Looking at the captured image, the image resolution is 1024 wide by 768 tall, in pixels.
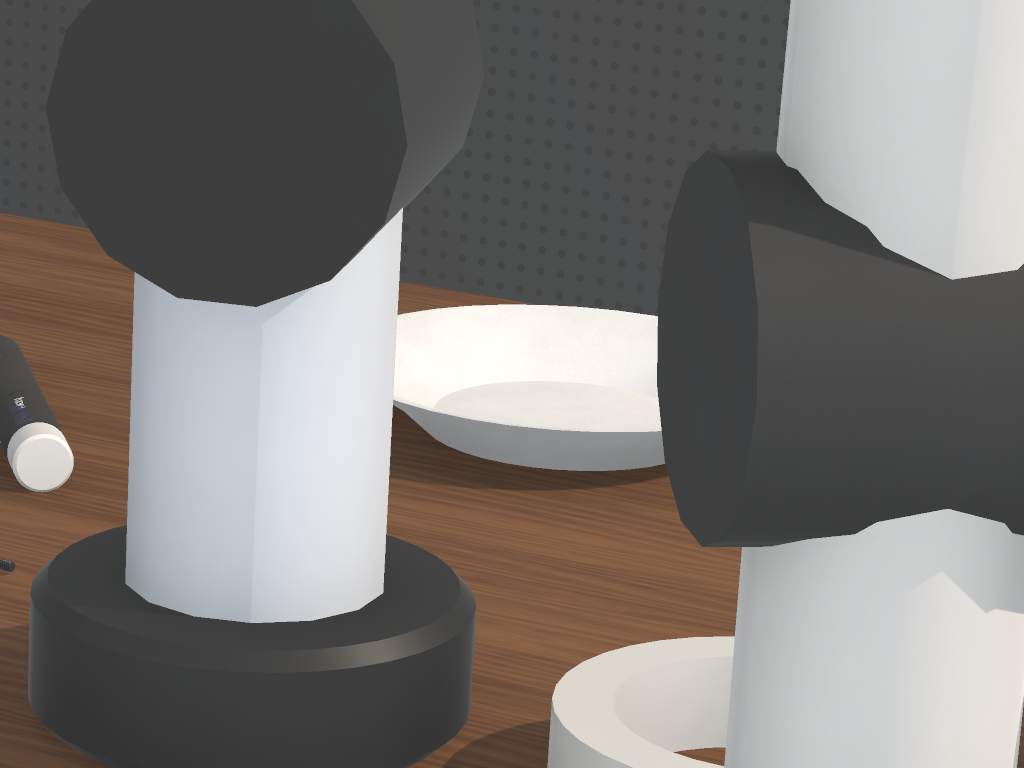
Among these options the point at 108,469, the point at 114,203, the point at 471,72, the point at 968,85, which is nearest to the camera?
the point at 968,85

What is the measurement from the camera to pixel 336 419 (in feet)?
2.664

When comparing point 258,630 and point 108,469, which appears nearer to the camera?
point 258,630

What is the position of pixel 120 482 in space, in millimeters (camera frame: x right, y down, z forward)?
(-117, 30, 1033)

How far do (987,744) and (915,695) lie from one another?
0.021 metres

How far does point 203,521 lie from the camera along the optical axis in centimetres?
81.4

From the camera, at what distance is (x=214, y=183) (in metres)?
0.777

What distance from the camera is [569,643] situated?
3.019 feet

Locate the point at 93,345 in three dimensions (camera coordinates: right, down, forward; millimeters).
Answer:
(-143, -13, 1180)

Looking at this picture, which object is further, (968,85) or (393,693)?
(393,693)

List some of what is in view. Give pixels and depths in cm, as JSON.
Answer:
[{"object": "plate", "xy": [534, 384], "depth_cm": 115.0}]

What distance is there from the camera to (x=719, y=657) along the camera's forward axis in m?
0.847

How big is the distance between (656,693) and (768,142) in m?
0.684

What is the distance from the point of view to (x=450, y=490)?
1045 millimetres

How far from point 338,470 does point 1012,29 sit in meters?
0.249

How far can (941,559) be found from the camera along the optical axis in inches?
25.68

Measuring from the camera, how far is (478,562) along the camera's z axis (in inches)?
38.61

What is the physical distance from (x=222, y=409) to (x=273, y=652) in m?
0.058
